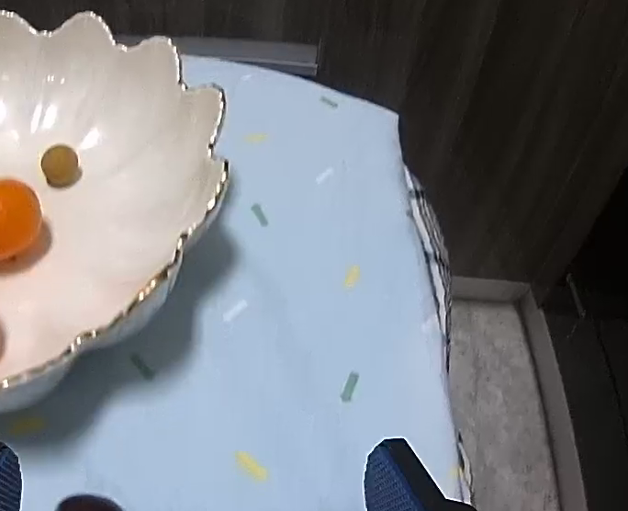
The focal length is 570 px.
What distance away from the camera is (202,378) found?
0.808 feet

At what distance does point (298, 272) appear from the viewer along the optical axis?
11.54 inches

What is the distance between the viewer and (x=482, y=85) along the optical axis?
605mm

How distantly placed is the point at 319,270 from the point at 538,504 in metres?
0.654

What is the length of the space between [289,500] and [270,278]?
115 mm

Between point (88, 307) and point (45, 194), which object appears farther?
point (45, 194)

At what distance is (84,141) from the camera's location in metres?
0.323

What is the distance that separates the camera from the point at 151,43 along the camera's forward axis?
1.022ft

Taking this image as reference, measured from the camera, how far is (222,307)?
0.274 metres

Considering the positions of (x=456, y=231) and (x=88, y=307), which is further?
(x=456, y=231)

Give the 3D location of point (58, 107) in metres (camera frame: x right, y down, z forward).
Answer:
(-0.158, -0.097, 0.325)

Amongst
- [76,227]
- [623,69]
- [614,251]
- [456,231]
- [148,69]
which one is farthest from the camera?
[456,231]

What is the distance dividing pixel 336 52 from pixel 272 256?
34.9 cm

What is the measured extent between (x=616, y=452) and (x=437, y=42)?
1.706 feet

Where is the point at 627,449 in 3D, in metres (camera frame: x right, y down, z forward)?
(0.395, 0.220, 0.588)

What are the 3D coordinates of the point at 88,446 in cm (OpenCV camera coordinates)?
(-9.3, 8.1, 21.6)

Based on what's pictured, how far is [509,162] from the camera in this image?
0.692 m

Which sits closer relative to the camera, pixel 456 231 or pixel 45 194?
pixel 45 194

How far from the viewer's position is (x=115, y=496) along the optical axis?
0.204 m

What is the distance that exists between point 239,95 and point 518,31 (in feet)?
1.132

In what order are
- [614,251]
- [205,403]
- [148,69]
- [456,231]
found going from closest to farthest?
1. [205,403]
2. [148,69]
3. [614,251]
4. [456,231]

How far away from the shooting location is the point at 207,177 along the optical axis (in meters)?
0.251

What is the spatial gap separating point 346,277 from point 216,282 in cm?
6.7
